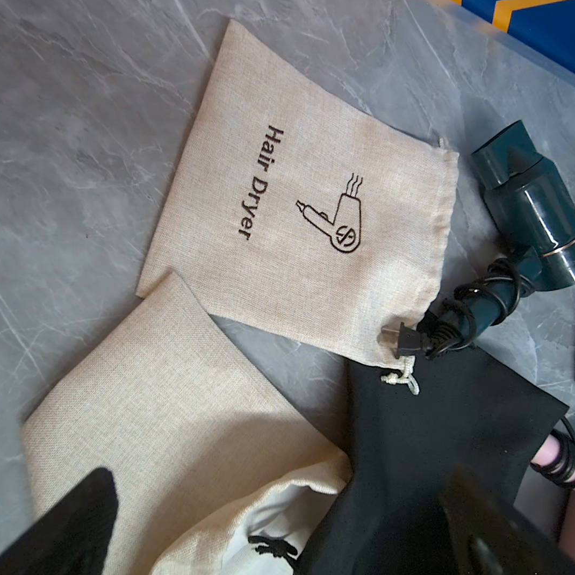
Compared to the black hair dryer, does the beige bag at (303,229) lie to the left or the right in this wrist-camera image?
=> Left.
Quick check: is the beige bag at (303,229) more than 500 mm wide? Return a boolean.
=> False
